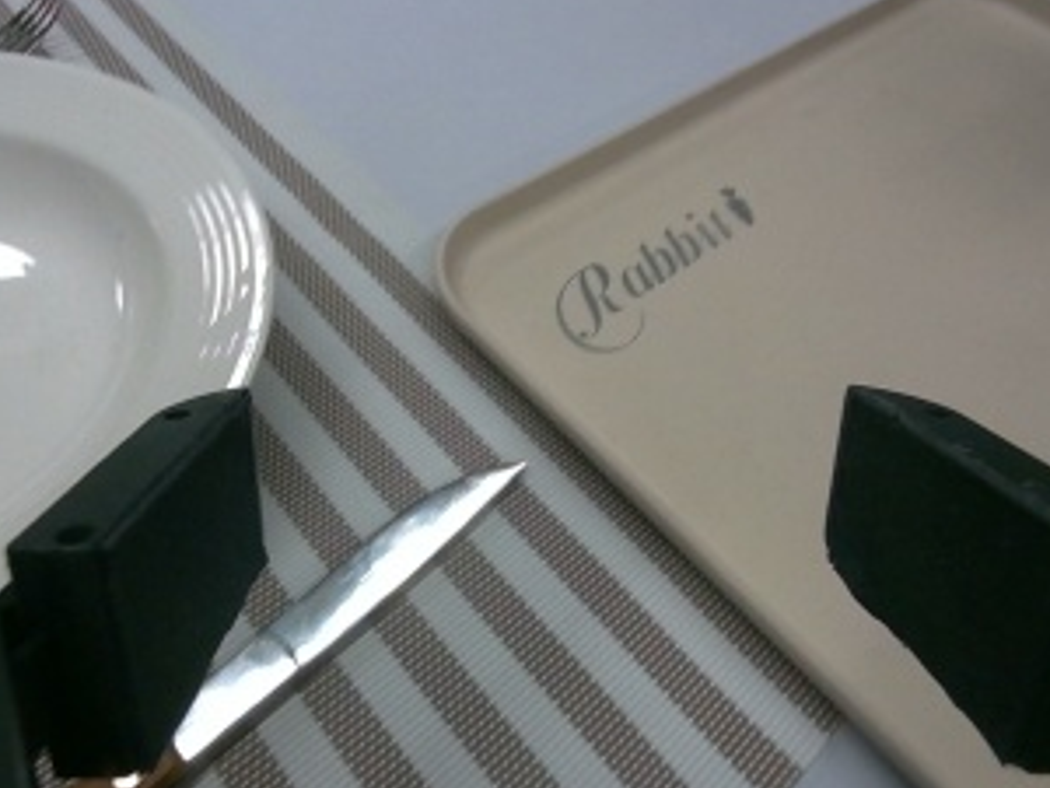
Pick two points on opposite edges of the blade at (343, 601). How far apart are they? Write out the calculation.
Real size ~ 1.4 cm
Edges: (325, 580), (362, 623)
Size in the image = sqrt((362 - 325)**2 + (623 - 580)**2) = 57 px
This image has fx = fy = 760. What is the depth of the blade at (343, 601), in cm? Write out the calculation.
Distance = focal length * real size / size in the image = 760 * 1.4 / 57 = 18.7 cm
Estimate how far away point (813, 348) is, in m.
0.250
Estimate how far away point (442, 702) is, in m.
0.178
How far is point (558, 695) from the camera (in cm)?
18.1
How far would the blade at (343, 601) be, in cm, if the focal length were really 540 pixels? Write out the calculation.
Distance = focal length * real size / size in the image = 540 * 1.4 / 57 = 13.3 cm
